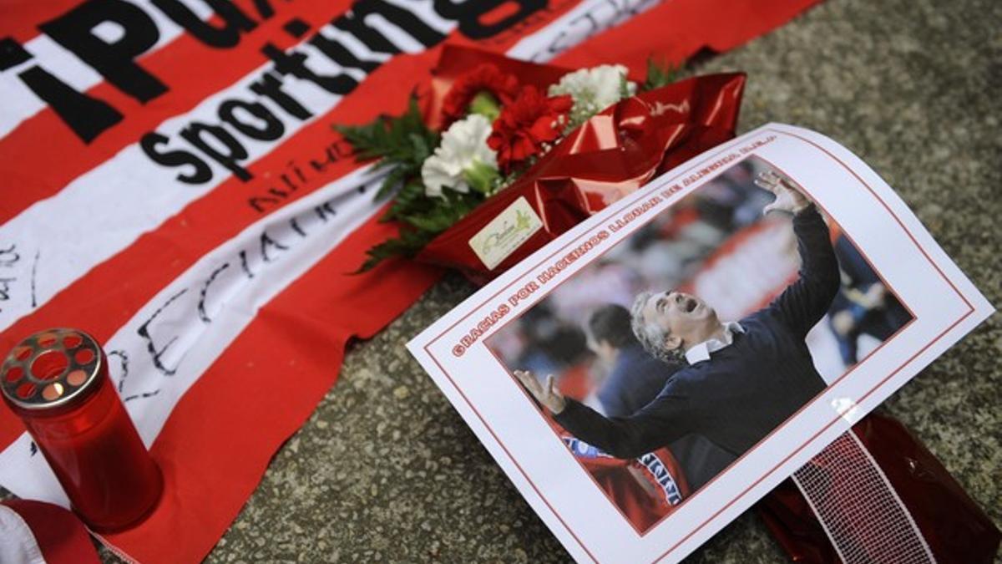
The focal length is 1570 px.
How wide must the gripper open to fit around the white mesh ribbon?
4.5 cm
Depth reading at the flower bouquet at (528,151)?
100.0 cm
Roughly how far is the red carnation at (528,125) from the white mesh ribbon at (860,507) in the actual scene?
31.9 cm
